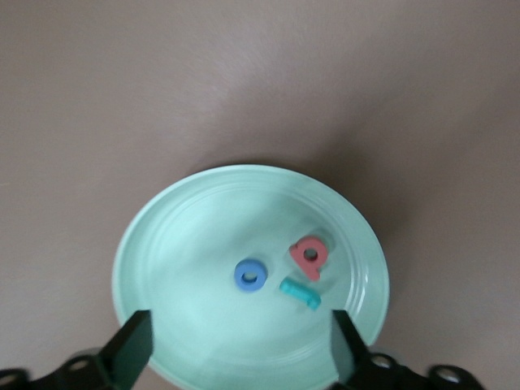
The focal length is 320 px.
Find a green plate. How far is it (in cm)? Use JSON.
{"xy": [179, 243], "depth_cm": 23.6}
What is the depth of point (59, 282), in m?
0.256
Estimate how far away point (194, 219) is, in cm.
23.0
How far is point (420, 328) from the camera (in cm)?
26.3
